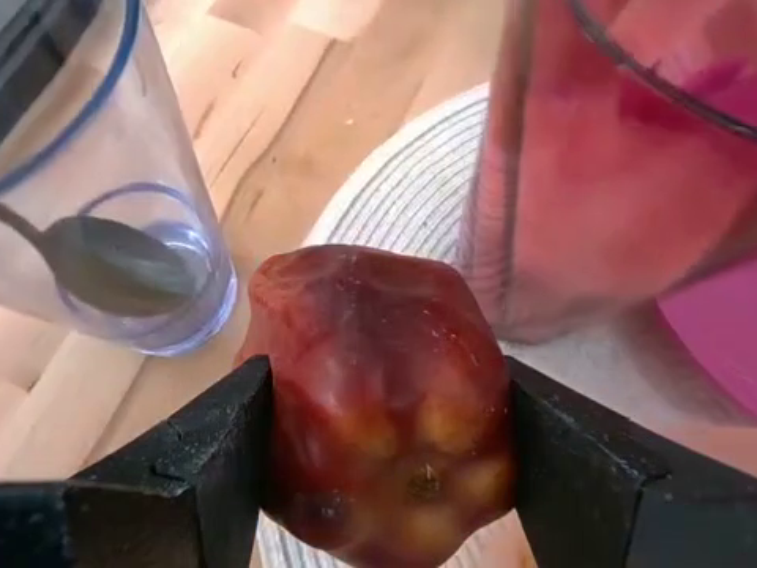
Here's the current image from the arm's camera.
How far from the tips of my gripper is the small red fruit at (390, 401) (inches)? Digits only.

1.2

